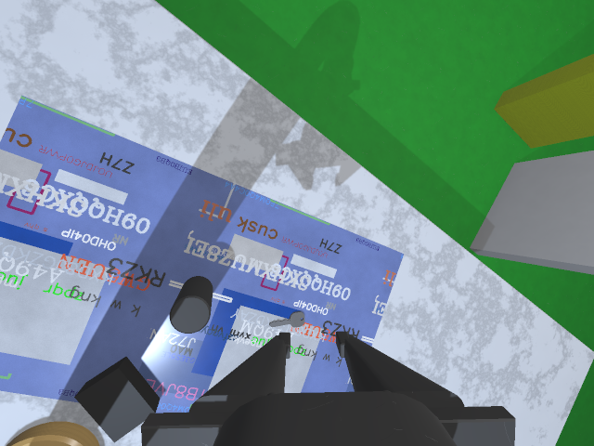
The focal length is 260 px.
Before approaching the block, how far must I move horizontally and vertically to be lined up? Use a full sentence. To aim the arm at the block, jog it 188 mm to the left and 119 mm down.
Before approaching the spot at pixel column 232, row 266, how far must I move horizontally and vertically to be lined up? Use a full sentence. To aim the arm at the spot at pixel column 232, row 266, jog it 84 mm to the left and 5 mm up.
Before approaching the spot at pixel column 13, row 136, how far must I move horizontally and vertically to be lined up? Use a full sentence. To aim the arm at the spot at pixel column 13, row 136, jog it 278 mm to the left and 142 mm up.
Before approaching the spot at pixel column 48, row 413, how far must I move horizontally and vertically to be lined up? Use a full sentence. To aim the arm at the spot at pixel column 48, row 413, jog it 261 mm to the left and 135 mm down.
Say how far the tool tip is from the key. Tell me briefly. Measured from the fingertips, the key is 194 mm away.
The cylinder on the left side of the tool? Yes.
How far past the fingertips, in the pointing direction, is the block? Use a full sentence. The forward distance from the fingertips along the gripper's axis to the block is 112 mm.
